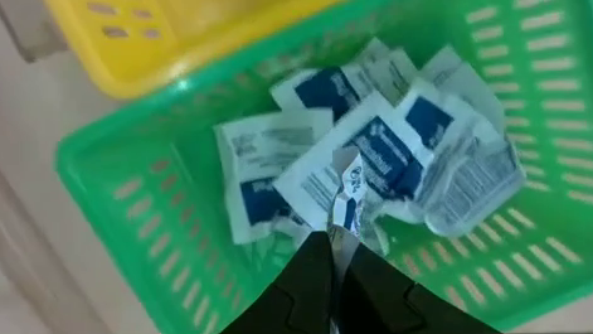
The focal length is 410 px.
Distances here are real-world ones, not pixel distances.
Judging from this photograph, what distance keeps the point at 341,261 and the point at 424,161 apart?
7.3 cm

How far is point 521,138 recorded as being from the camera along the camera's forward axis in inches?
6.20

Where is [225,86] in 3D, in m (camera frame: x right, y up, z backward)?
(-0.021, 0.024, -0.122)

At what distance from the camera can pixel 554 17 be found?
120mm

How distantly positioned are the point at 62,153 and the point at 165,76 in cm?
3.5

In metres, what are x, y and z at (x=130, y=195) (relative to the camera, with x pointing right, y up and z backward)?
(-0.053, -0.009, -0.130)

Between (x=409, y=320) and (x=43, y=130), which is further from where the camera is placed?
(x=43, y=130)

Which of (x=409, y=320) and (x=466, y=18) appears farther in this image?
(x=466, y=18)

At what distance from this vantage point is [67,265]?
17.7 centimetres

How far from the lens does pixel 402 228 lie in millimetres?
173

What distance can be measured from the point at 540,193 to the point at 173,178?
0.14m

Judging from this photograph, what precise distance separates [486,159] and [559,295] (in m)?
0.05

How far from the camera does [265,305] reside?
0.07 m

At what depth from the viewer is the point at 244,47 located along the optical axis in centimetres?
10.6

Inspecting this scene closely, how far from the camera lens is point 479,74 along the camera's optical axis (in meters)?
0.16

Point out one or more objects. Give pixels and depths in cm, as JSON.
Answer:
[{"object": "yellow bin", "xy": [190, 11], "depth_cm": 15.5}, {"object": "green bin", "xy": [579, 111], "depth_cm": 12.7}]

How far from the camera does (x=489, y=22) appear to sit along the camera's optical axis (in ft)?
0.48

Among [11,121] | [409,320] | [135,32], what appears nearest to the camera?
[409,320]
